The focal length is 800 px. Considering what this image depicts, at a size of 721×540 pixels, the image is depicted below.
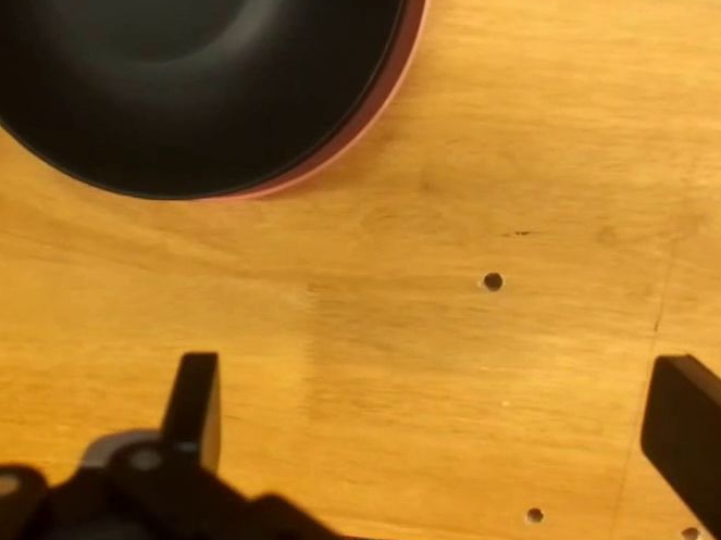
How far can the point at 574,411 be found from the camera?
1.357 ft

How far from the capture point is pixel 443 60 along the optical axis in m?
0.36

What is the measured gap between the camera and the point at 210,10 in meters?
0.35

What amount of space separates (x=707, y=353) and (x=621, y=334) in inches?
1.66

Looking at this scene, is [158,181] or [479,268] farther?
[479,268]

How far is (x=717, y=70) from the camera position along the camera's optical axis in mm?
367

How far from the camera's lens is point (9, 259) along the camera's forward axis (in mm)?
393

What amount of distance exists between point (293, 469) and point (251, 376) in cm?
5.8

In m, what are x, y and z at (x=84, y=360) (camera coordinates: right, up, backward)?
(-0.146, -0.048, -0.408)

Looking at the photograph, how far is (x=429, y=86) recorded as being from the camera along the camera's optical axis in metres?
0.37

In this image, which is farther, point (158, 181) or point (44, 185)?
point (44, 185)

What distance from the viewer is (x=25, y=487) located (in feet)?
0.34

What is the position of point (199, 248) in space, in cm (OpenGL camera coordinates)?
(-8.0, 1.1, -39.1)

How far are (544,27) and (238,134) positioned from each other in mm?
141

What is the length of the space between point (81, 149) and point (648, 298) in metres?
0.27

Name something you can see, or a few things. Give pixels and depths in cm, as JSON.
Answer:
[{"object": "black bowl", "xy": [160, 35], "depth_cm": 35.1}, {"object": "peach bowl", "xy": [418, 1], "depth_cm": 31.1}]

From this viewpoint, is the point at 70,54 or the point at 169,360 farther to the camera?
the point at 169,360

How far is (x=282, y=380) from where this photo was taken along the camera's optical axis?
41.1 centimetres
